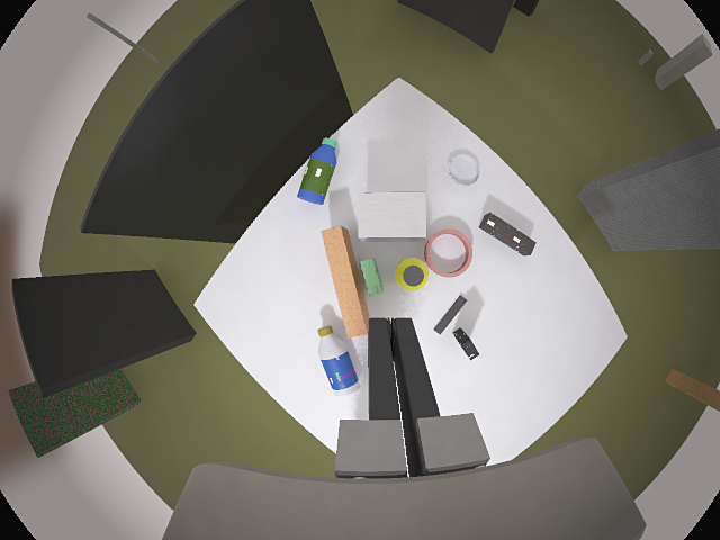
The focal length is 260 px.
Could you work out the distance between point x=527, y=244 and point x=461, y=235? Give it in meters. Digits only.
0.135
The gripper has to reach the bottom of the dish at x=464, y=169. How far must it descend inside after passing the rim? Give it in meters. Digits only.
0.011
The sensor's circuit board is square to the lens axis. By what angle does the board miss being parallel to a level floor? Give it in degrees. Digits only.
9
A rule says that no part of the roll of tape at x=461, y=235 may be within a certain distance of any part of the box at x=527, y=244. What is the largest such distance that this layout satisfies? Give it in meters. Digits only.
0.038
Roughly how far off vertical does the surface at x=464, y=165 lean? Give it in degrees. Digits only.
89
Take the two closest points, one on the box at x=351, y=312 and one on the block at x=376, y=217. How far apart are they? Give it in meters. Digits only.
0.029
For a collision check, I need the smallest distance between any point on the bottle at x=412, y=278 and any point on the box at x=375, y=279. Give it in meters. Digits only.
0.031
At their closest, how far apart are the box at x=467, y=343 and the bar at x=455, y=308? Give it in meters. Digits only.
0.019
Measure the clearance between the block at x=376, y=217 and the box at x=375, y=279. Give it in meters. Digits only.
0.031
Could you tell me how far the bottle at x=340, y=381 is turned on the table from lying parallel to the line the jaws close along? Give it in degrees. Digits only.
71
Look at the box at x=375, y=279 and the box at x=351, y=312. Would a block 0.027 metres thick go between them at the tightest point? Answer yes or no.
no
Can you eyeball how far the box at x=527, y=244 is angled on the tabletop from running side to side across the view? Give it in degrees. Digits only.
28
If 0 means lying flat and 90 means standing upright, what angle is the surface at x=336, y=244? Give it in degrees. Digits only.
0
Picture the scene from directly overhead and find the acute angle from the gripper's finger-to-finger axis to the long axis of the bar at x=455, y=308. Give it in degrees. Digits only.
54
